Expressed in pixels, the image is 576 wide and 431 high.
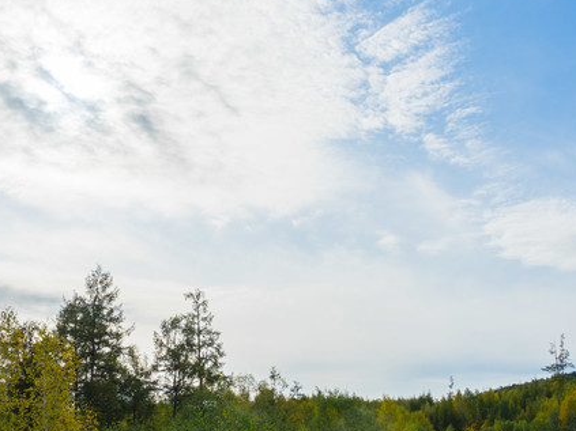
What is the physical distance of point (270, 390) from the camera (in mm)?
33362

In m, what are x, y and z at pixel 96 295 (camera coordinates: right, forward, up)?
(-11.32, 35.99, -4.80)

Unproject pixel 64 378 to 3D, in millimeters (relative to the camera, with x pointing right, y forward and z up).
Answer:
(-4342, 11696, -3185)

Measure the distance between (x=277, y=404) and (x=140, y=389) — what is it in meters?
9.59

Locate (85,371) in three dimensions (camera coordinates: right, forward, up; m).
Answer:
(-11.23, 33.43, -8.69)

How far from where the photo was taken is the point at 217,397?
93.3 feet

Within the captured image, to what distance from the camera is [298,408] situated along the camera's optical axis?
30.2m

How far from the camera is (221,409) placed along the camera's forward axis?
70.2ft

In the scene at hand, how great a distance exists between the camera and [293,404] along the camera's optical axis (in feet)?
102

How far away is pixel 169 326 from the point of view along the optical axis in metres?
38.8

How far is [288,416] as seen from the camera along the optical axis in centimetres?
2553

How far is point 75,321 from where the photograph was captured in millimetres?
34275

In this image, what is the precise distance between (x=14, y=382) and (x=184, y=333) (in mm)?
27507

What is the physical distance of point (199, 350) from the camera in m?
38.5

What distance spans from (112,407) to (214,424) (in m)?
16.4
